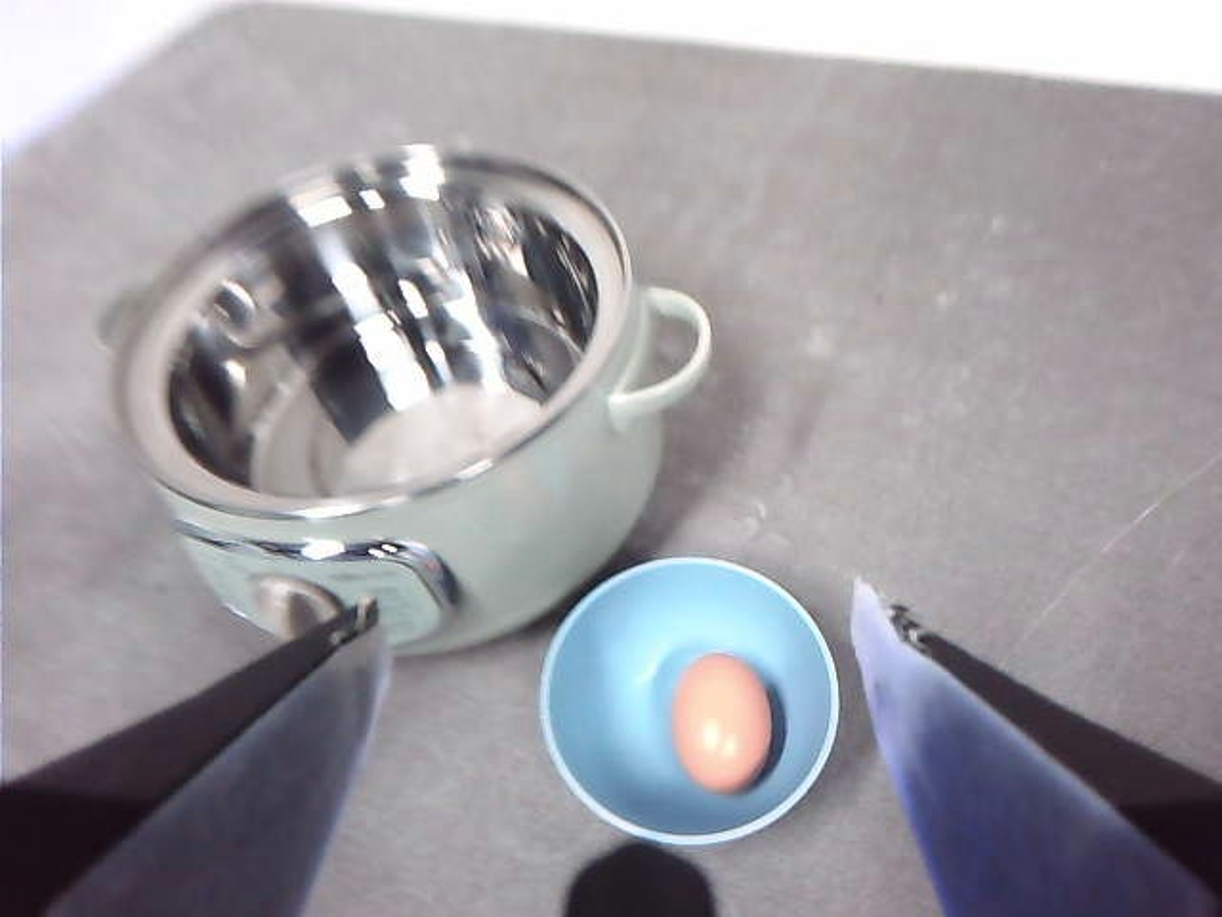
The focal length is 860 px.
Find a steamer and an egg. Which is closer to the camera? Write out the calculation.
Steamer: at (382, 383), depth: about 48.6 cm
Egg: at (722, 721), depth: about 35.5 cm
Depths: 35.5 < 48.6
Answer: egg
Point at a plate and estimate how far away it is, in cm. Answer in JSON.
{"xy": [611, 707], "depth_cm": 38.7}
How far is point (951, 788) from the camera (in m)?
0.10
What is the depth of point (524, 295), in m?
0.46
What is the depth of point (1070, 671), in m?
0.39
